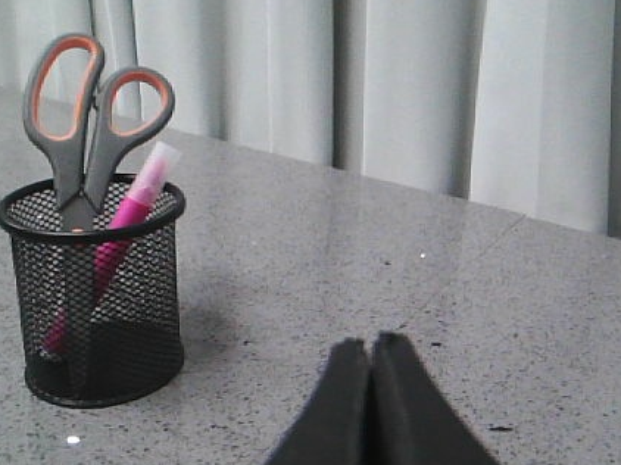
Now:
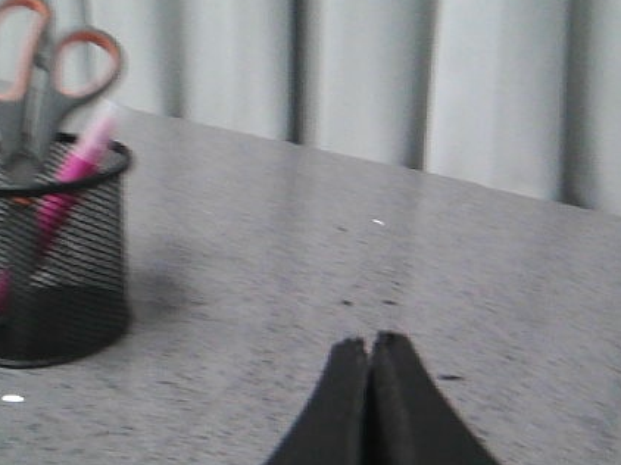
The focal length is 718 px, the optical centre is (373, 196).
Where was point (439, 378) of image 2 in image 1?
[490, 429]
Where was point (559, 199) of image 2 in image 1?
[607, 233]
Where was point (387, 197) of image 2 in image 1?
[432, 228]
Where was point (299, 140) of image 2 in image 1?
[342, 165]
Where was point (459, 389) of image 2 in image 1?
[509, 440]
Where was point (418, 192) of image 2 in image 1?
[463, 222]
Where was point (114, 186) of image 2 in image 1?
[167, 229]
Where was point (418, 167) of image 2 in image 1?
[462, 195]
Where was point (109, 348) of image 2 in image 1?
[163, 388]
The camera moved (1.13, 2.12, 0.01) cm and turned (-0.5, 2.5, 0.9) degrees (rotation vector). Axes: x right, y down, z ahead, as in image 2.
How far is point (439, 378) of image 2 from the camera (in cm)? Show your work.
In image 1: (490, 429)
Lens distortion: small
With the camera's turn undone = (490, 429) rotated by (0.5, -2.5, -0.9) degrees = (461, 419)
Disparity in y = 419 - 378 = 41 px
Pixels from centre = 419 - 196 = 223 px
Depth = (focal length × move down - pixels from centre × move ahead) / disparity = (718 × 2.12 - 223 × 0.01) / 41 = (1522.16 - 2.23) / 41 = 1519.93 / 41 = 37.1 cm
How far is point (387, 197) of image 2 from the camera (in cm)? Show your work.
In image 1: (432, 228)
Lens distortion: small
With the camera's turn undone = (432, 228) rotated by (0.5, -2.5, -0.9) degrees = (401, 221)
Disparity in y = 221 - 197 = 24 px
Pixels from centre = 221 - 196 = 25 px
Depth = (focal length × move down - pixels from centre × move ahead) / disparity = (718 × 2.12 - 25 × 0.01) / 24 = (1522.16 - 0.25) / 24 = 1521.91 / 24 = 63.4 cm
